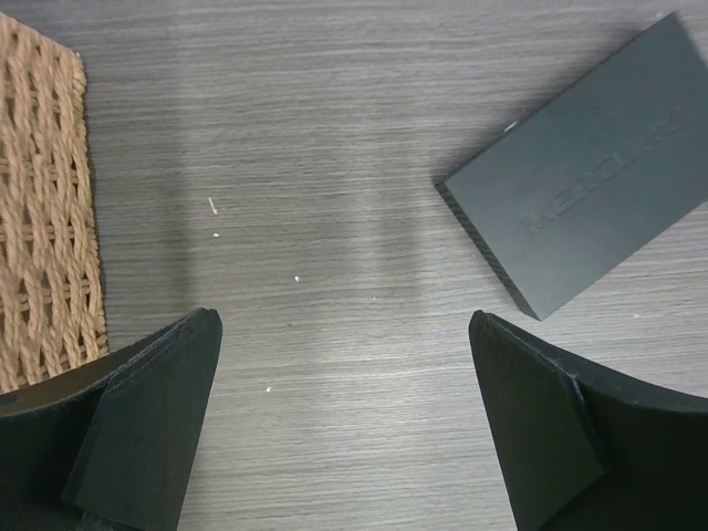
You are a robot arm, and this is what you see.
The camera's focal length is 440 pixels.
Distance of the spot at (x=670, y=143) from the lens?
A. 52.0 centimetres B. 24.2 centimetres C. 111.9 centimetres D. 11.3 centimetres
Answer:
B
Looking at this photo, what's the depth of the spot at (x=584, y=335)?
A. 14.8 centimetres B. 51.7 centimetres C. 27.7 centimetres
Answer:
C
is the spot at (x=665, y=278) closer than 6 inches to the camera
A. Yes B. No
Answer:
B
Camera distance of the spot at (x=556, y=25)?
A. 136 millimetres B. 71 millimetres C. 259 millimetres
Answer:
C
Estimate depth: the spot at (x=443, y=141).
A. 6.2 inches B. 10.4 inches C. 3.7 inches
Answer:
B
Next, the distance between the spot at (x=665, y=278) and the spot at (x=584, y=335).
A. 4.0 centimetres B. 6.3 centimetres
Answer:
B
